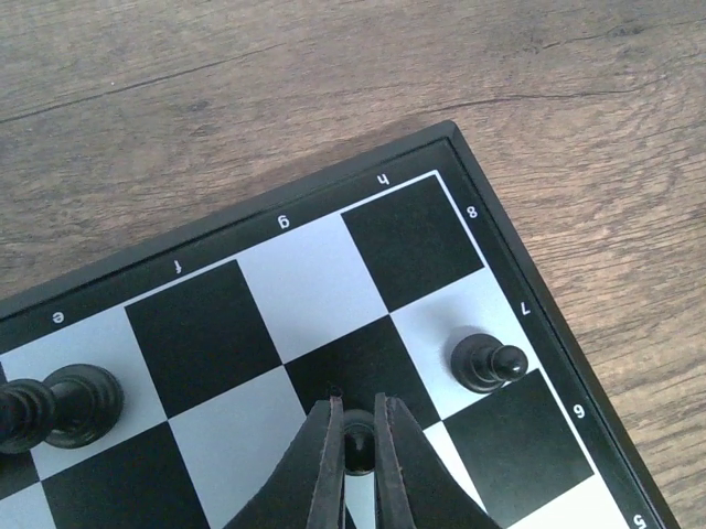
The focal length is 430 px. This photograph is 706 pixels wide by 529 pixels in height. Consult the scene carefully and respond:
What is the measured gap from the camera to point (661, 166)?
157 millimetres

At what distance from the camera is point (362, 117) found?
0.493ft

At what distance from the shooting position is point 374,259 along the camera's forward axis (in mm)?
122

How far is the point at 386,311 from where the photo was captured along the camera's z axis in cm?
12.0

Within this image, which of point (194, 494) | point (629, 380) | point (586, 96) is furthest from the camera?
point (586, 96)

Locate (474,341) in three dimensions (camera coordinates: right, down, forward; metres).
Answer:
(0.032, 0.020, 0.116)

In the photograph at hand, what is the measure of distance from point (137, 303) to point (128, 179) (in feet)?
0.16

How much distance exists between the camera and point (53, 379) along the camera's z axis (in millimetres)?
102

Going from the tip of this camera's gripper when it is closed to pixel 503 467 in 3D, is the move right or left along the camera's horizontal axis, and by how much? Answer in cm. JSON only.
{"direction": "right", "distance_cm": 3.8}

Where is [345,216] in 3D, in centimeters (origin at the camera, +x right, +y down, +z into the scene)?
(-0.3, -1.5, 12.4)

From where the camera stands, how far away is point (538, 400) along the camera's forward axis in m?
0.12

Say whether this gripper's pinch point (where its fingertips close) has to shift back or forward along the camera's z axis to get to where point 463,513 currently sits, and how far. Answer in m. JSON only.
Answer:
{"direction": "back", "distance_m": 0.044}

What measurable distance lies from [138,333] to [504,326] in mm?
99

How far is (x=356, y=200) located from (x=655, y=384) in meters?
0.11

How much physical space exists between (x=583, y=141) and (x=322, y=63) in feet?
0.32

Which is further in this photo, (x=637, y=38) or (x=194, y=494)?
(x=637, y=38)

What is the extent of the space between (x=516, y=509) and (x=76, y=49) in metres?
0.20

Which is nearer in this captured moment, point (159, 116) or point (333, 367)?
point (333, 367)

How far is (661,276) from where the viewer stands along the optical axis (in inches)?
5.82

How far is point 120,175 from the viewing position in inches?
5.43

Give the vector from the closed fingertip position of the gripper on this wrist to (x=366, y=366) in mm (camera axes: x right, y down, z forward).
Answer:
(2, -8, 21)

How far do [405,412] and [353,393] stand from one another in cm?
3.3

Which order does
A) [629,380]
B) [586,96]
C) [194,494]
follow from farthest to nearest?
[586,96] → [629,380] → [194,494]

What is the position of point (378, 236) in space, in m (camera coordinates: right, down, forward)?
(0.006, -0.009, 0.124)

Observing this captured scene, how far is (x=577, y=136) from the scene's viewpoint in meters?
0.16

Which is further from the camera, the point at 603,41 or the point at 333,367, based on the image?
the point at 603,41

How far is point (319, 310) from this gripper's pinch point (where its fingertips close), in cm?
3.4
